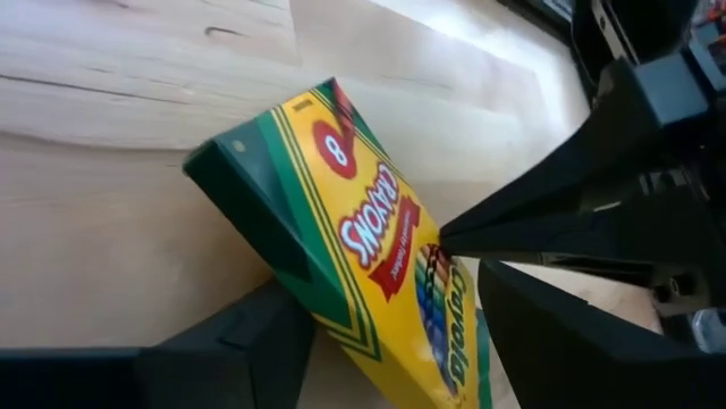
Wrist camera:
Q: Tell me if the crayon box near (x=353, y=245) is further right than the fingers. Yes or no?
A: no
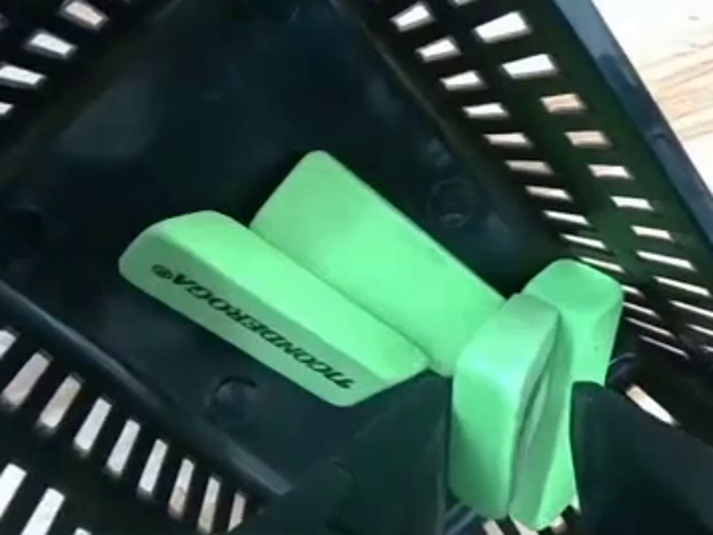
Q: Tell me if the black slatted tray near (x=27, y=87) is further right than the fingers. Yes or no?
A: no
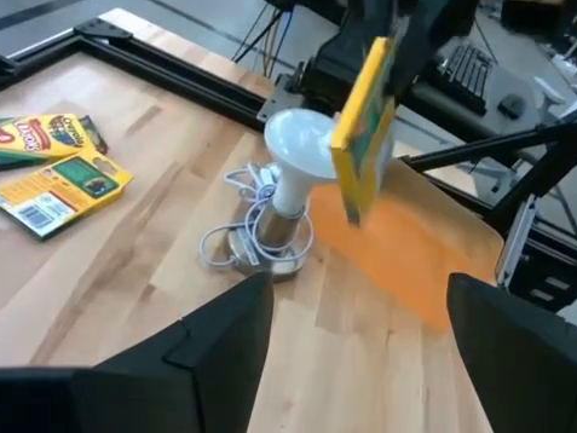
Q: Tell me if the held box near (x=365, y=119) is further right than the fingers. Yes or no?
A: yes
